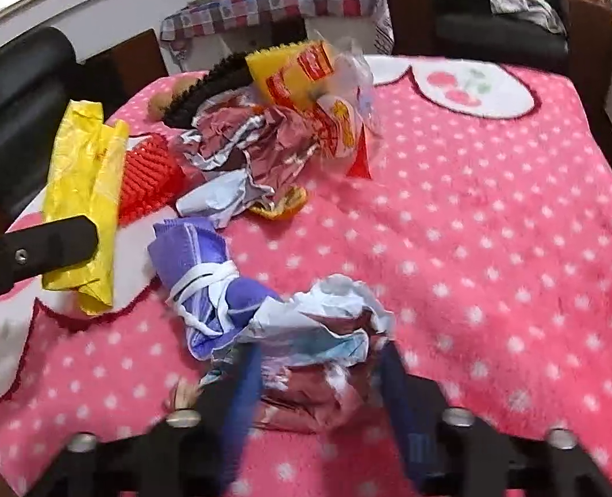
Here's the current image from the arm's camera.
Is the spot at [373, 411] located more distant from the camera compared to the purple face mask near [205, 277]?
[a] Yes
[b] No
[b]

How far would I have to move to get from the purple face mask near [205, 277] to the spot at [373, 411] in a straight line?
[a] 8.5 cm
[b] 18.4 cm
[a]

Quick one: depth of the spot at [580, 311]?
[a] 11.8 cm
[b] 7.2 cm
[a]

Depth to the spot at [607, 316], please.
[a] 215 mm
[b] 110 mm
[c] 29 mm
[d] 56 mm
[b]

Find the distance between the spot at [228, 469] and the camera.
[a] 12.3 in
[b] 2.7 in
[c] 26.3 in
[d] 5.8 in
[b]

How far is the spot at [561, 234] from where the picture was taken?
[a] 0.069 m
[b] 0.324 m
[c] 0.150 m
[c]

